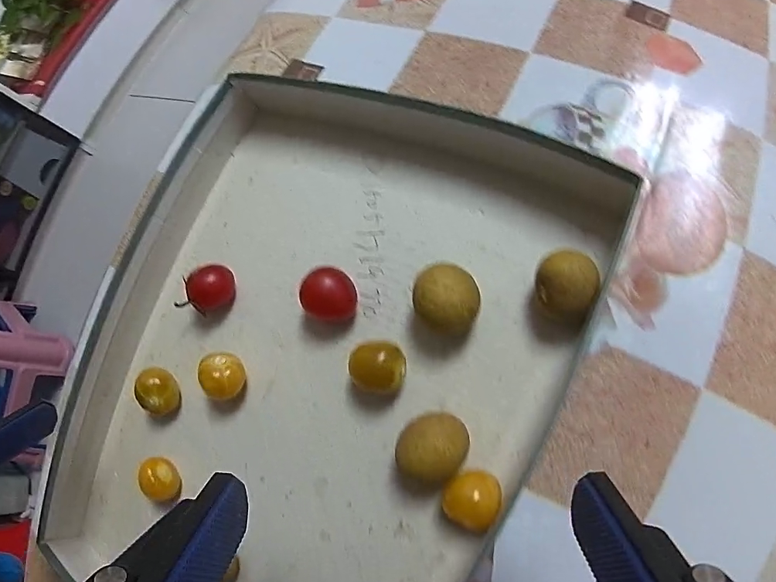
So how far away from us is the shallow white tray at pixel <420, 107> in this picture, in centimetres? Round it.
18cm

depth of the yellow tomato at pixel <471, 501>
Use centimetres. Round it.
16cm

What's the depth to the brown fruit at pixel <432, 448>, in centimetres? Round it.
16cm

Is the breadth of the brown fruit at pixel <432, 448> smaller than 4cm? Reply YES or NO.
YES

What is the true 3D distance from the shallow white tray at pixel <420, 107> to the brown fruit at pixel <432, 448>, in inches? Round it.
5in

